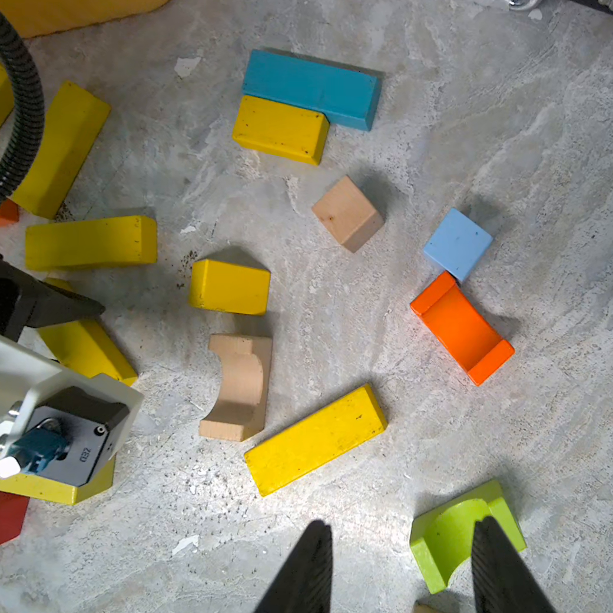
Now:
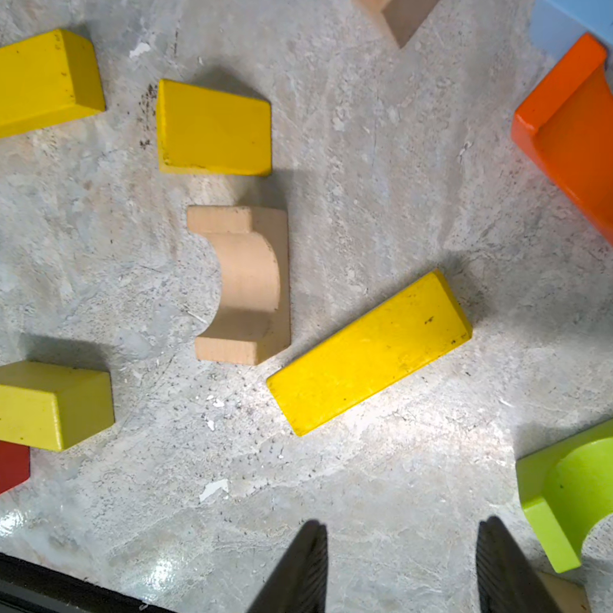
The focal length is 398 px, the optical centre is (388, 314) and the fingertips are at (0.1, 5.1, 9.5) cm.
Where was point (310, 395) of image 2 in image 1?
[274, 466]
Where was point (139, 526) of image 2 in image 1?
[112, 579]
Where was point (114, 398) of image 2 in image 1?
[116, 466]
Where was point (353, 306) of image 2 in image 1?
[310, 405]
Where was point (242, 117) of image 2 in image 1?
[253, 281]
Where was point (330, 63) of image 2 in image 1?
[310, 255]
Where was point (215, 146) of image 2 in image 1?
[234, 297]
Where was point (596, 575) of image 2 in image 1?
[466, 608]
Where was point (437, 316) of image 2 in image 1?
[364, 414]
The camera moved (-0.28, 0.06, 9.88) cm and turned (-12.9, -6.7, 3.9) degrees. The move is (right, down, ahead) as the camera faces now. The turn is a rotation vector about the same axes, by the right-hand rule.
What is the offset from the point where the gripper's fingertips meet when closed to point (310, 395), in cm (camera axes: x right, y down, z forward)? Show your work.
In image 1: (274, 466)
Lens distortion: small, but non-square pixels can throw off triangulation
Depth by eye ≈ 17.5 cm
Right of the camera ≈ -3.5 cm
Down from the camera ≈ 3.3 cm
From the fingertips = (right, down, depth) - fingertips = (-3.5, 3.3, 17.5) - (0.1, 5.1, 9.5) = (-3.6, -1.8, 8.0) cm
If I closed now, would that point be between the fingertips? no
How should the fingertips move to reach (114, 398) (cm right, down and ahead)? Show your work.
In image 1: (116, 466)
Lens distortion: small
Without the rotation = (116, 466) rotated by (12.9, 6.7, -3.9) degrees = (199, 378)
Disparity in x = 199 - 114 = 85 px
Pixels from centre = 199 - 388 = -189 px
Depth = (focal length · move right - pixels from centre · move ahead) / disparity = (398 · (-0.28) - (-189) · 9.88) / 85 = (-111.44 - (-1867.32)) / 85 = 1755.88 / 85 = 20.7 cm
Right of the camera ≈ -14.4 cm
Down from the camera ≈ 4.1 cm
From the fingertips = (right, down, depth) - fingertips = (-14.4, 4.1, 20.7) - (0.1, 5.1, 9.5) = (-14.5, -1.0, 11.2) cm
If I closed now, would that point be between the fingertips? no
